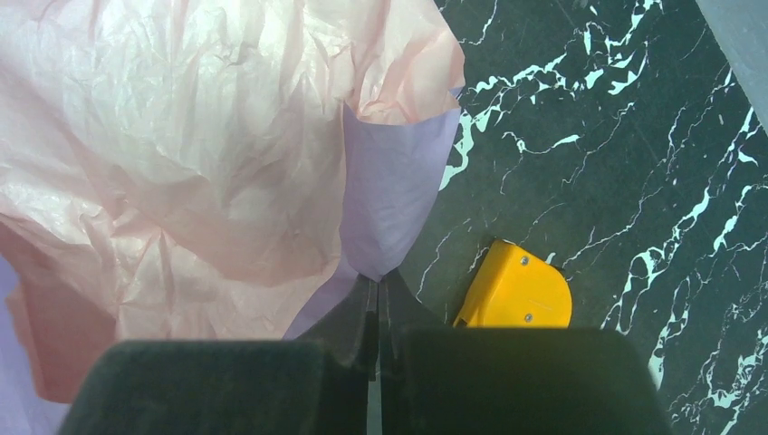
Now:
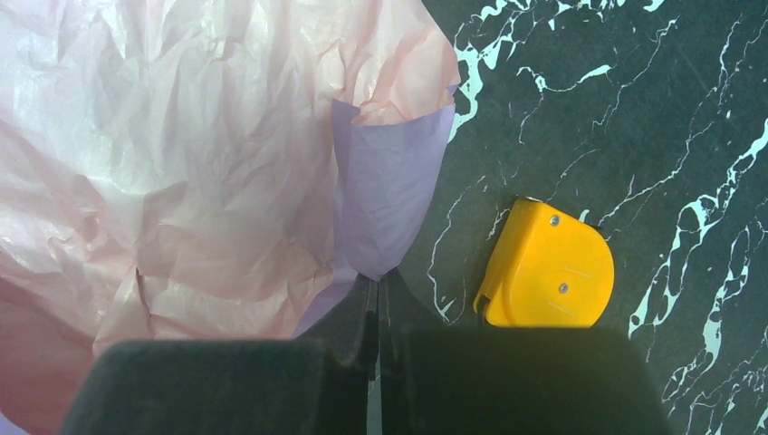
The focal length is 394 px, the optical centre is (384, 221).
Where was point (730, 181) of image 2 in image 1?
[674, 237]
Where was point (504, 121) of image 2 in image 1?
[488, 175]
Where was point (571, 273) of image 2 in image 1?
[535, 305]
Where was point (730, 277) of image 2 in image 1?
[672, 319]
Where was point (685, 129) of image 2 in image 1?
[638, 191]
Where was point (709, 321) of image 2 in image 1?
[653, 356]
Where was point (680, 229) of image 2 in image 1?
[631, 275]
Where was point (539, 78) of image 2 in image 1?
[520, 141]
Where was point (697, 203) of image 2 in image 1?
[647, 254]
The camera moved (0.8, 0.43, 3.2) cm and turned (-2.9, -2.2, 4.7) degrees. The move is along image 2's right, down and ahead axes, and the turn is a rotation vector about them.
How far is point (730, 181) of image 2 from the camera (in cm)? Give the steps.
In image 1: (674, 237)
Lens distortion: small
Corrected for the turn = (674, 237) rotated by (2.9, 2.2, -4.7) degrees = (698, 192)
Parallax in x = 698 - 730 = -32 px
Pixels from centre = 698 - 384 = 314 px
Depth = (focal length * move right - pixels from centre * move ahead) / parallax = (394 * 0.8 - 314 * 3.2) / (-32) = (315.2 - 1004.8) / (-32) = -689.6 / (-32) = 21.6 cm
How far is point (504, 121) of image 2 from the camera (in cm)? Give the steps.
In image 1: (488, 175)
Lens distortion: small
Corrected for the turn = (488, 175) rotated by (2.9, 2.2, -4.7) degrees = (500, 145)
Parallax in y = 145 - 121 = 24 px
Pixels from centre = 145 - 221 = -76 px
Depth = (focal length * move down - pixels from centre * move ahead) / parallax = (394 * 0.43 - (-76) * 3.2) / 24 = (169.42 - (-243.2)) / 24 = 412.62 / 24 = 17.2 cm
